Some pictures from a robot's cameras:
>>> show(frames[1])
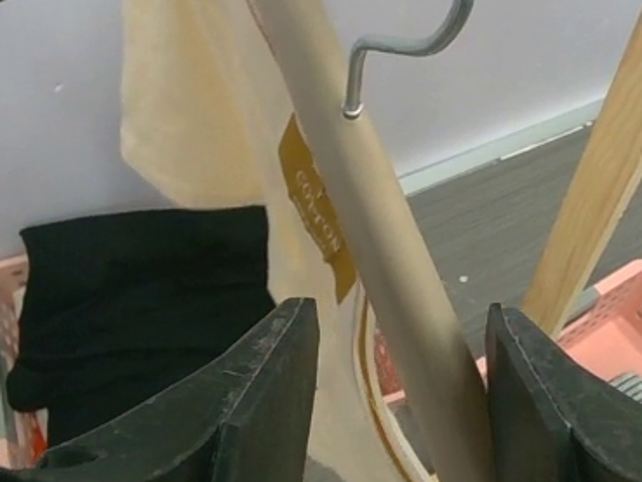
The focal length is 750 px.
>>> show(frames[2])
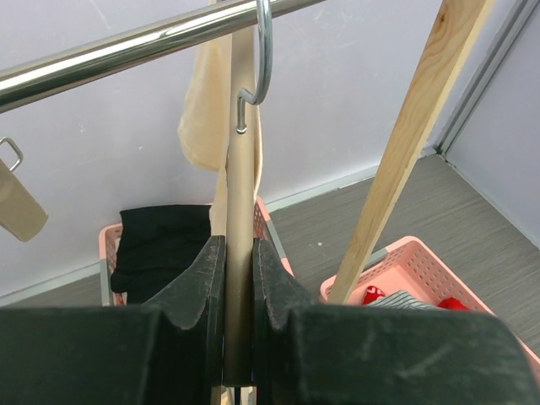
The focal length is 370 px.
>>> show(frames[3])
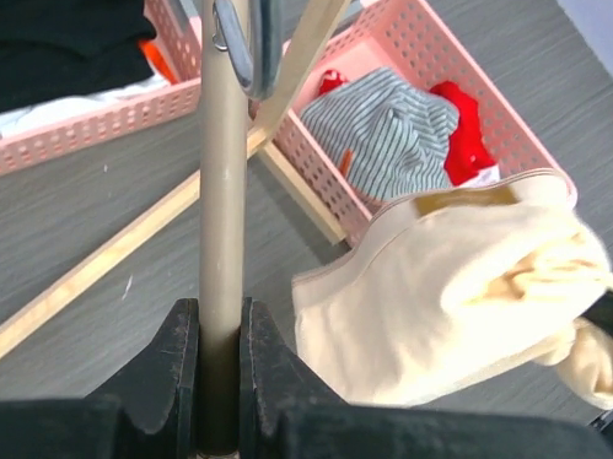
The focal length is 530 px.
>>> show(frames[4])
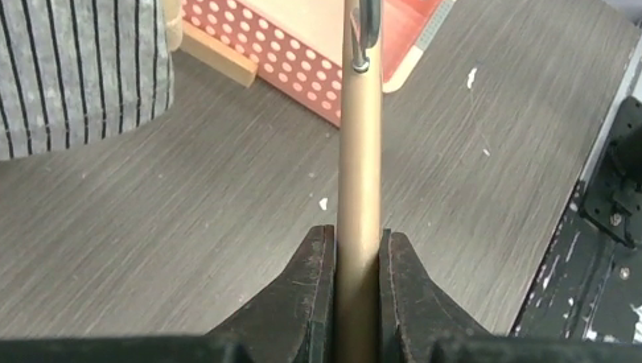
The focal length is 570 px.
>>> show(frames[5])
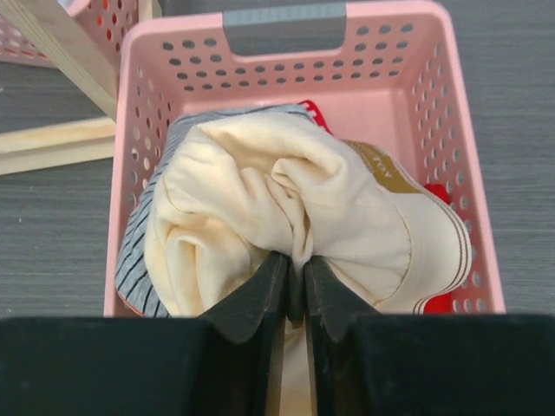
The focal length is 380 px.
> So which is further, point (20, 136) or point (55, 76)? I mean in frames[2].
Point (20, 136)
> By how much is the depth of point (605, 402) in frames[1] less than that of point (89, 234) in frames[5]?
22 cm
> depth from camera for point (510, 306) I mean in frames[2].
68 cm
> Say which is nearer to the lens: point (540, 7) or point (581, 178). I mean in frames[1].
Point (581, 178)
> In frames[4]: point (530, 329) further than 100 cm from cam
No
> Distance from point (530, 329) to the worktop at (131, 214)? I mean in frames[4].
34 cm
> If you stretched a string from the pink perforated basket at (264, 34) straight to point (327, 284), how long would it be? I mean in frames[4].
38 cm
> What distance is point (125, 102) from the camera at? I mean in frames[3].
46 cm
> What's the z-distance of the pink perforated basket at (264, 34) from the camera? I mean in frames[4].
46 cm
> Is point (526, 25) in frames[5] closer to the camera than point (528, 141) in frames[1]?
Yes
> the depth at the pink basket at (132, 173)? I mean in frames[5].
24 cm
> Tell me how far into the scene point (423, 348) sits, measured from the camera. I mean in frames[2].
3 cm
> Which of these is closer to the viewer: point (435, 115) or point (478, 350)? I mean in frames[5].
Point (478, 350)
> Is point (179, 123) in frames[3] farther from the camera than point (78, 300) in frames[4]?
Yes
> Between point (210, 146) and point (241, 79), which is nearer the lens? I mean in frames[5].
Point (210, 146)
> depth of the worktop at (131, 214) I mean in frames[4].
43 cm
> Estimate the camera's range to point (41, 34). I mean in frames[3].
46 cm
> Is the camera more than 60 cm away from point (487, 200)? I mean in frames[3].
No
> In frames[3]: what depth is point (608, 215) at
71 cm
